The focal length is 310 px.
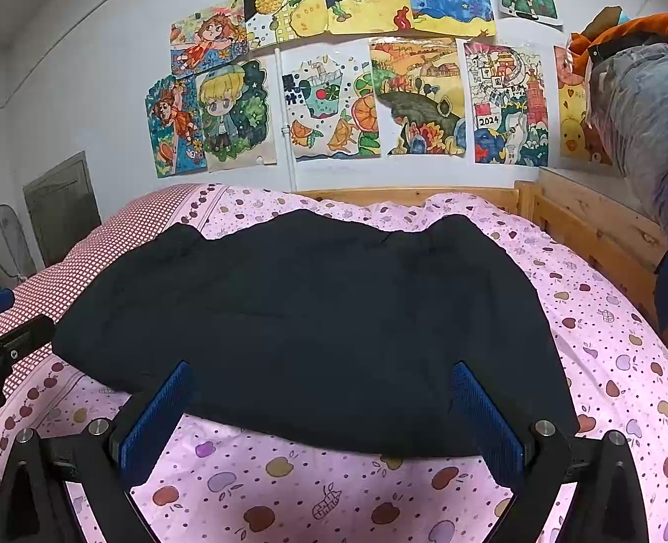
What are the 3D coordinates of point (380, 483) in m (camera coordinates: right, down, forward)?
(0.034, 0.145, 0.172)

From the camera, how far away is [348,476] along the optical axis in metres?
0.175

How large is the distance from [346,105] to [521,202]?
1.839ft

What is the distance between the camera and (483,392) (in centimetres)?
8.7

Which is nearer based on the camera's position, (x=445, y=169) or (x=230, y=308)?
(x=230, y=308)

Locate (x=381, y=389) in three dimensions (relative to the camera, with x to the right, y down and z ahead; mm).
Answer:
(30, 73, 179)

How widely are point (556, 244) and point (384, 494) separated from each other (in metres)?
0.455

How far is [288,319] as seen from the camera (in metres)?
0.222

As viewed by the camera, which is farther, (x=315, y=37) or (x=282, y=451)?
(x=315, y=37)

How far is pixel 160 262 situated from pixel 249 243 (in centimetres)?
12.8

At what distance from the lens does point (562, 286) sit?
0.308m

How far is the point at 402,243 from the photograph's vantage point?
0.347m

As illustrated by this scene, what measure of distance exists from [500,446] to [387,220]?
565 millimetres

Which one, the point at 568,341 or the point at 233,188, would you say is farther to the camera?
the point at 233,188

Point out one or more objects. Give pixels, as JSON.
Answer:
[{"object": "fan", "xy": [8, 246]}]

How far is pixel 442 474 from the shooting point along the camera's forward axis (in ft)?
0.545

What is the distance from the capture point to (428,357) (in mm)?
191

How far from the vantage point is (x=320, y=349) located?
0.659 feet
